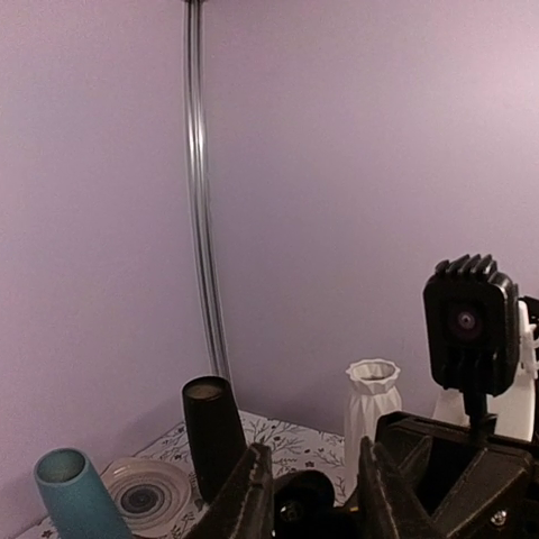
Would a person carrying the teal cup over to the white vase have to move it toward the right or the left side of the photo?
Right.
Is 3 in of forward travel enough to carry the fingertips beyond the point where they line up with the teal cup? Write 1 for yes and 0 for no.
0
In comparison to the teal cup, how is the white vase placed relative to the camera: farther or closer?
Farther.
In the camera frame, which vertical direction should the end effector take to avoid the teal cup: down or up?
Up.
